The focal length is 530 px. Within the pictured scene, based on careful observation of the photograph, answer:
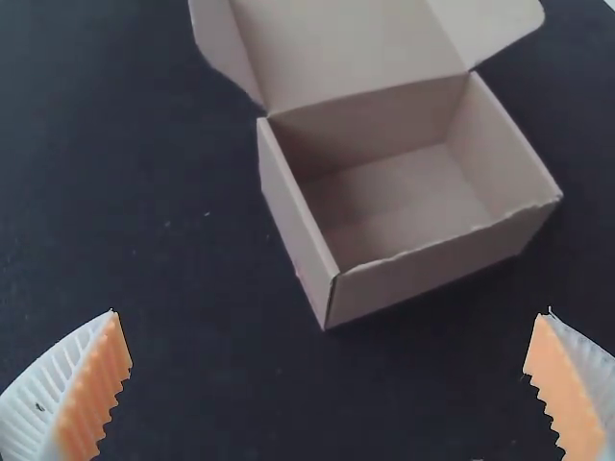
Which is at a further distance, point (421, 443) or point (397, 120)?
point (397, 120)

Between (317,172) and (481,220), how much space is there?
0.14 m

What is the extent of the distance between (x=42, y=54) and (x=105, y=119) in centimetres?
17.0

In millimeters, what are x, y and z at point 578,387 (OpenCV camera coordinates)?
(51, 31, 96)

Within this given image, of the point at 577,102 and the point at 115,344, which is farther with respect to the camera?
the point at 577,102

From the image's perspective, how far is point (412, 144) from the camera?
17.43 inches

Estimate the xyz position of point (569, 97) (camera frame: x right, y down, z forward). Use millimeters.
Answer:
(266, -159, 518)

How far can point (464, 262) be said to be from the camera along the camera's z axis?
0.36m

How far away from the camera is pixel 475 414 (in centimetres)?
34.4

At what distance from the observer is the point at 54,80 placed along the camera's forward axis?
1.551ft

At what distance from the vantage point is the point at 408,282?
34.8 cm

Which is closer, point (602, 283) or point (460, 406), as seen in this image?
point (460, 406)

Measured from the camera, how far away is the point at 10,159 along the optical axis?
0.42 meters

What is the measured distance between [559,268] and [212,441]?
304 mm

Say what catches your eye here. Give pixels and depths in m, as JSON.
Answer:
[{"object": "box", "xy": [404, 222], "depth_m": 0.415}]

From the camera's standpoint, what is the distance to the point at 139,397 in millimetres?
330

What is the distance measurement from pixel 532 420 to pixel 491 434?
3.6 centimetres

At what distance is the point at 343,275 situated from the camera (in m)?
0.29
